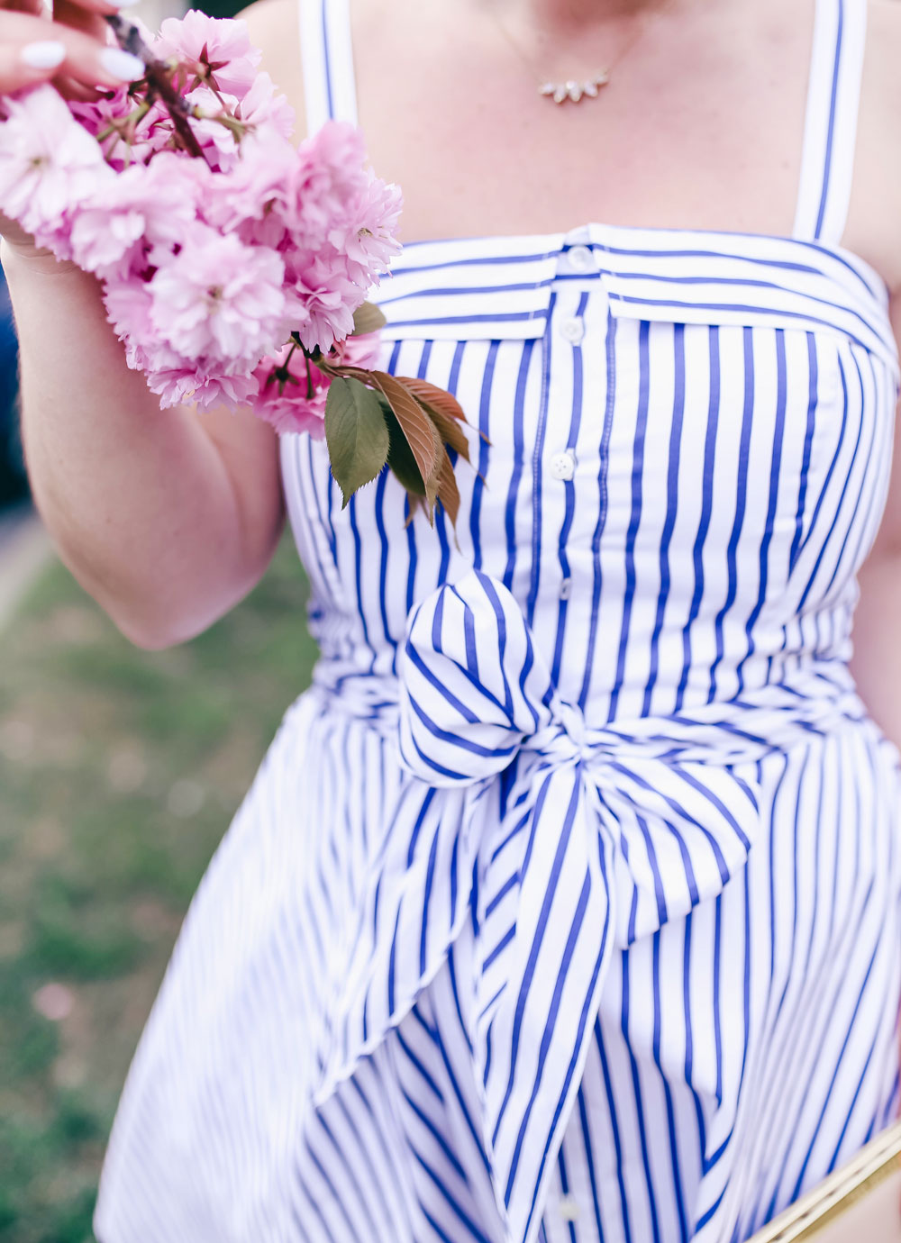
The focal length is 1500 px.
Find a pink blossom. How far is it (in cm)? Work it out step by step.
Pixel: (219, 298)
Opposite edges: (156, 272), (284, 327)
Size in the image = √((284 - 156)² + (327 - 272)²) = 139 px
True size ≈ 5.3 cm
Depth = focal length · true size / size in the image = 1500 · 5.3 / 139 = 57.2 cm
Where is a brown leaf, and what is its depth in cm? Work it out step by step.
Pixel: (414, 430)
Opposite edges: (386, 372), (430, 516)
Size in the image = √((430 - 386)² + (516 - 372)²) = 151 px
True size ≈ 6.8 cm
Depth = focal length · true size / size in the image = 1500 · 6.8 / 151 = 67.5 cm
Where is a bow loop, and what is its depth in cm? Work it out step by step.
Pixel: (471, 684)
Opposite edges: (461, 784), (481, 572)
Size in the image = √((481 - 461)² + (784 - 572)²) = 213 px
True size ≈ 11.7 cm
Depth = focal length · true size / size in the image = 1500 · 11.7 / 213 = 82.4 cm
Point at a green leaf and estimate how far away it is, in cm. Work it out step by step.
Pixel: (354, 435)
Opposite edges: (346, 504), (352, 379)
Size in the image = √((352 - 346)² + (504 - 379)²) = 125 px
True size ≈ 5.5 cm
Depth = focal length · true size / size in the image = 1500 · 5.5 / 125 = 66.0 cm
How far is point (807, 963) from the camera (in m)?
0.899
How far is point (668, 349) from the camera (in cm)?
84.6
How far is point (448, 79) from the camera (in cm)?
91.4
